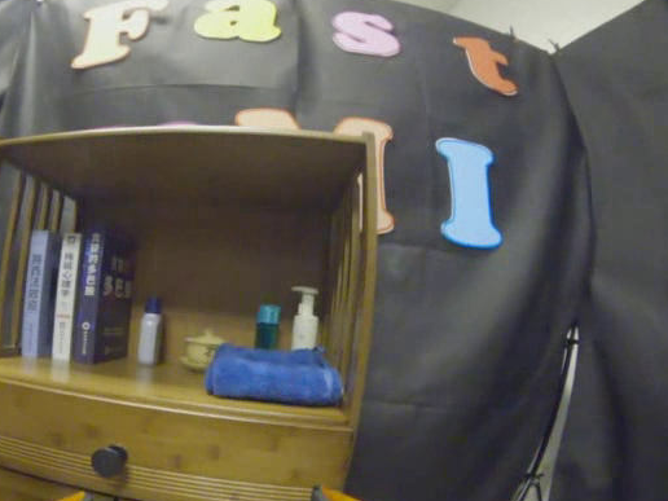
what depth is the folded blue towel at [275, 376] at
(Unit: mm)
Approx. 500 millimeters

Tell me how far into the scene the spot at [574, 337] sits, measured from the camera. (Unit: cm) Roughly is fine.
Approx. 105 centimeters

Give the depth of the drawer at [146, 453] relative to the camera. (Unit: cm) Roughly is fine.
Approx. 40 centimeters

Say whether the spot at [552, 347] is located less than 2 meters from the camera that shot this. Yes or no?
Yes

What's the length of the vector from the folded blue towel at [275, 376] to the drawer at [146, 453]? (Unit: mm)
Approx. 193 millimeters

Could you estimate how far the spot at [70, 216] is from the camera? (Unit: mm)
Approx. 790 millimeters

